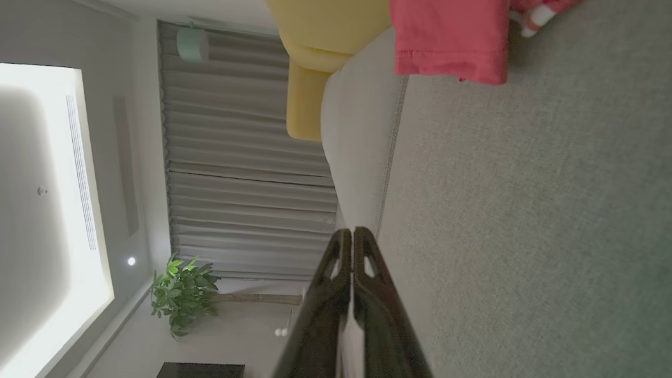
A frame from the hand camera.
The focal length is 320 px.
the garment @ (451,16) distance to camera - 19 cm
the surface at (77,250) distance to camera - 292 cm
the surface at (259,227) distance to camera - 402 cm
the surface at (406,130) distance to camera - 36 cm
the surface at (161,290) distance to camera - 328 cm
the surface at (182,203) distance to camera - 386 cm
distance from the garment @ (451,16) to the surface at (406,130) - 17 cm
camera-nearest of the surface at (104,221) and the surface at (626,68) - The surface at (626,68)
